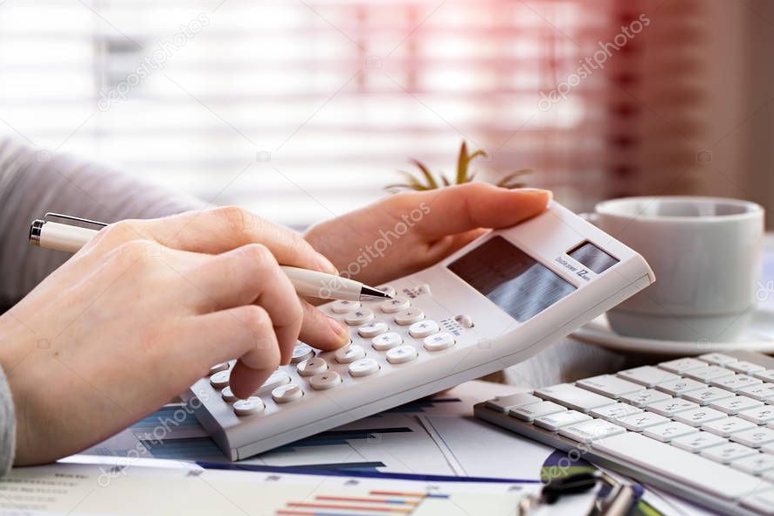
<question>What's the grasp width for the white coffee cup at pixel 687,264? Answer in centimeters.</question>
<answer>8.4 cm</answer>
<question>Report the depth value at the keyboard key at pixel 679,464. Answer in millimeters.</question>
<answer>466 mm</answer>
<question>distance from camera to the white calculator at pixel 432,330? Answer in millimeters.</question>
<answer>541 mm</answer>
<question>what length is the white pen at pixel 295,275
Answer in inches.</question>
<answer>5.8 in</answer>
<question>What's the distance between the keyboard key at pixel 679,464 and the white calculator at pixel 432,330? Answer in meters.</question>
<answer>0.116 m</answer>
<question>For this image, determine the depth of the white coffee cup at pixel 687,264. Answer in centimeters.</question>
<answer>61.1 cm</answer>
